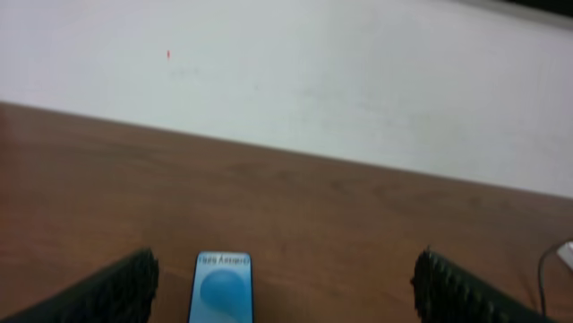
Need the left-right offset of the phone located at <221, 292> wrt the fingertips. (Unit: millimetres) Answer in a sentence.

In the left-right direction, the phone located at <221, 292> is displaced from the claw by 83 mm to the left.

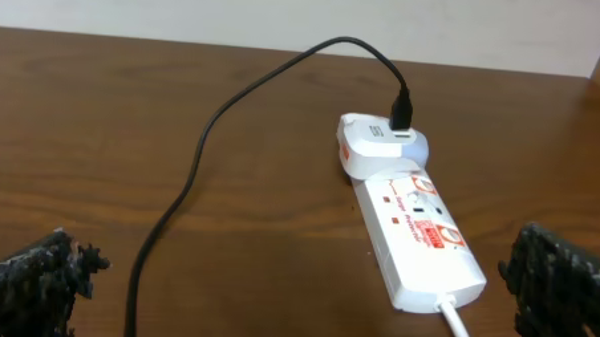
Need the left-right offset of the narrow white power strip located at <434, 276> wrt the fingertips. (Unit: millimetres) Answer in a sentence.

In the left-right direction, the narrow white power strip located at <434, 276> is displaced from the claw by 96 mm to the right.

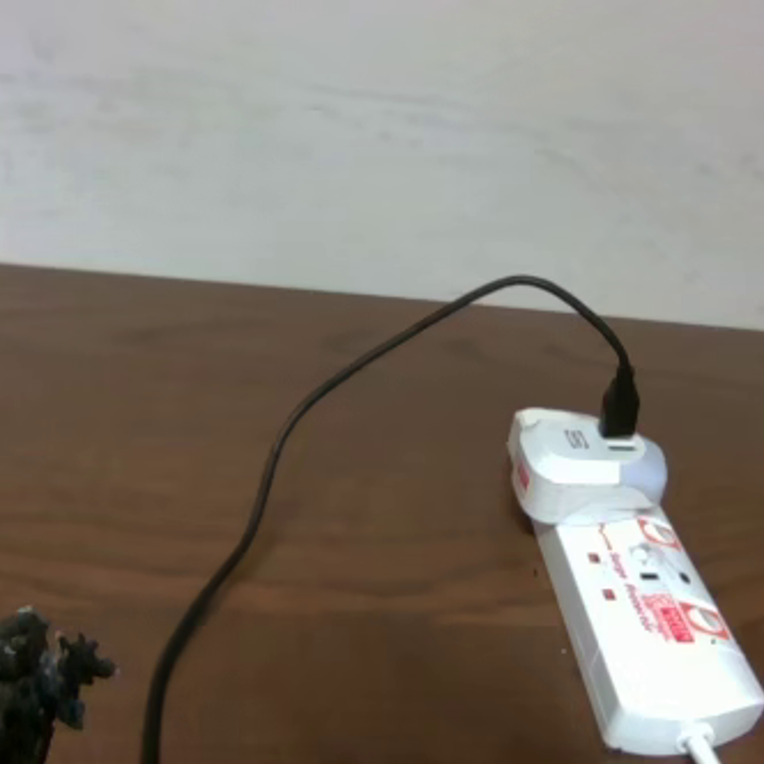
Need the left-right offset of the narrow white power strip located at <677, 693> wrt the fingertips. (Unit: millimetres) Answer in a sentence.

In the left-right direction, the narrow white power strip located at <677, 693> is displaced from the claw by 95 mm to the right.

